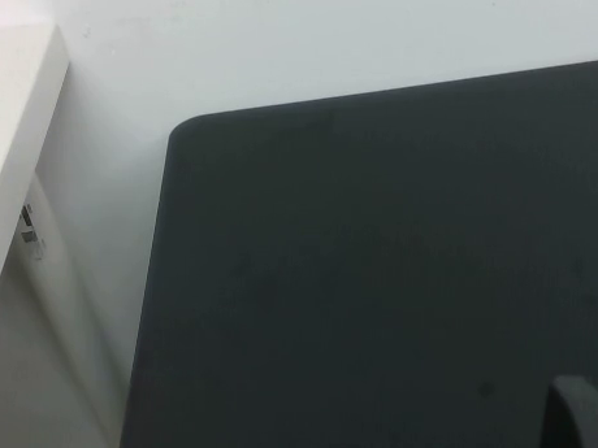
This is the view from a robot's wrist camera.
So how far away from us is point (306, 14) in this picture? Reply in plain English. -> The z-distance from the camera to point (306, 14) is 24.1 in.
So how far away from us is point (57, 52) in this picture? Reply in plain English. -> The z-distance from the camera to point (57, 52) is 23.7 in.
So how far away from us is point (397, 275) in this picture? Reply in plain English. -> The z-distance from the camera to point (397, 275) is 19.2 in.
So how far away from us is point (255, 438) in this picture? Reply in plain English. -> The z-distance from the camera to point (255, 438) is 16.0 in.
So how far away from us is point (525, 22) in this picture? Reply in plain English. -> The z-distance from the camera to point (525, 22) is 25.1 in.
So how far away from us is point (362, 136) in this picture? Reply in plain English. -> The z-distance from the camera to point (362, 136) is 24.1 in.
